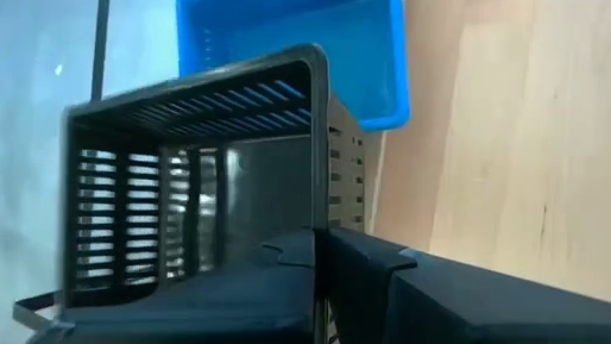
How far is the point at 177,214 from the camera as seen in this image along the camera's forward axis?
0.231 metres

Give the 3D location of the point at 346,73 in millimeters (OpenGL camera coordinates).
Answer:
(32, 78, -309)

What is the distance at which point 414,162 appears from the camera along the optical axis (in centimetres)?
34.6

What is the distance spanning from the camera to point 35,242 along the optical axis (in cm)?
170.2

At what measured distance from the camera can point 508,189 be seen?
0.316m

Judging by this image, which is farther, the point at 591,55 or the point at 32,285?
the point at 32,285

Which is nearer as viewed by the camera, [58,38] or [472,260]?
[472,260]

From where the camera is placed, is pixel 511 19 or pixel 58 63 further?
pixel 58 63

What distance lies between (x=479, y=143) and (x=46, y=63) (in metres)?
2.060

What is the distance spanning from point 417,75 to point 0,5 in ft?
8.279

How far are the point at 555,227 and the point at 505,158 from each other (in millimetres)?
63

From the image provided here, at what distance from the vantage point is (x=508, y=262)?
1.020ft

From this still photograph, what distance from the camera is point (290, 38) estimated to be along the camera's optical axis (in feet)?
1.066

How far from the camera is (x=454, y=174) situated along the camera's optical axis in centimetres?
33.3

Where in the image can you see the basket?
(320, 192)

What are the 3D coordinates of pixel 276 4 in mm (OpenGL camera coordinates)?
(-24, 133, -308)

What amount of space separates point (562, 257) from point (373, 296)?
29.5 cm

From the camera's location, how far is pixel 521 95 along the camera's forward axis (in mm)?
313
